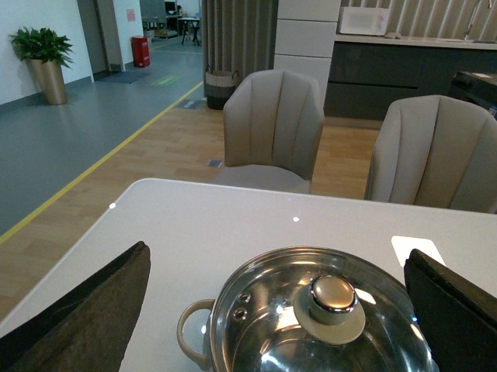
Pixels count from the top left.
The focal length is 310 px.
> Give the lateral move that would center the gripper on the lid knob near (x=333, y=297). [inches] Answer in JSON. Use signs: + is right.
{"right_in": 2.8}
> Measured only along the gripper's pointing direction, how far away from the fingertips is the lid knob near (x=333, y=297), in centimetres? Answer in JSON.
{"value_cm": 12.0}
